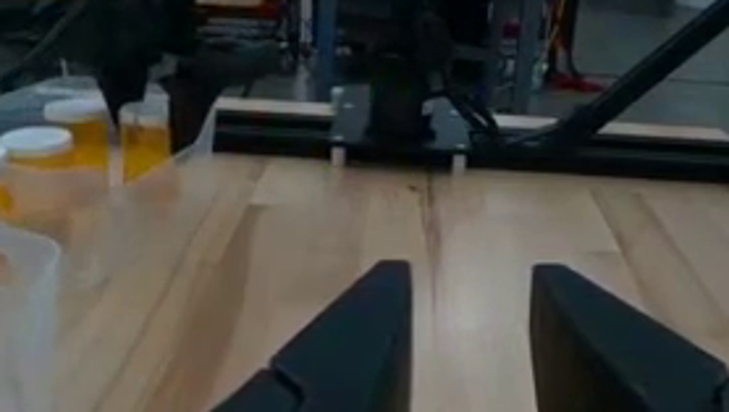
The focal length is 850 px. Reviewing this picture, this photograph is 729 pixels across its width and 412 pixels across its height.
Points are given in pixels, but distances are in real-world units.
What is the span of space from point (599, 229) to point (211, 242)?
0.961 feet

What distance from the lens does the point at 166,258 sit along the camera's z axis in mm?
563

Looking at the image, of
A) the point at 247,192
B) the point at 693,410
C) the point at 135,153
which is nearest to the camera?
the point at 693,410

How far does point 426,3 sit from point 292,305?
0.321 meters

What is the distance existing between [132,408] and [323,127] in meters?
0.434

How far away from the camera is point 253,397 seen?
0.072 m

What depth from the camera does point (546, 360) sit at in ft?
0.314

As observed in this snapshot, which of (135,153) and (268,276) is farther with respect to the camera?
(135,153)

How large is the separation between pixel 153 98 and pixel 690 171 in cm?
48.1

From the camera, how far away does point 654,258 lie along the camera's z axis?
60.2 centimetres

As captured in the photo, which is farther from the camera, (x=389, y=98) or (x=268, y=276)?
(x=389, y=98)

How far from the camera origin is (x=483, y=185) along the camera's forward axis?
73.9 centimetres

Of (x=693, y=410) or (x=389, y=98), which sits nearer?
(x=693, y=410)

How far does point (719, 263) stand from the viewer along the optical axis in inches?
23.71

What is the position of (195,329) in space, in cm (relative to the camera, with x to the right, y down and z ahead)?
(-9.3, 6.8, 48.2)

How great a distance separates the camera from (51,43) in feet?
1.668

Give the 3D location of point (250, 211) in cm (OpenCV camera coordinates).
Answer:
(-8.5, 0.3, 65.0)

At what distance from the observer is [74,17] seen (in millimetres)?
503

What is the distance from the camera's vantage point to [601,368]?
7.8 cm

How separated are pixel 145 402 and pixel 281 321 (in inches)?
4.01

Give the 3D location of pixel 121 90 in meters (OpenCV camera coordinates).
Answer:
(-0.167, -0.080, 0.593)

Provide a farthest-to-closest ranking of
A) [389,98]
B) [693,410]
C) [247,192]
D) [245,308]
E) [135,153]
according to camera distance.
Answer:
[389,98], [247,192], [135,153], [245,308], [693,410]

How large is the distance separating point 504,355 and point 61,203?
0.872ft
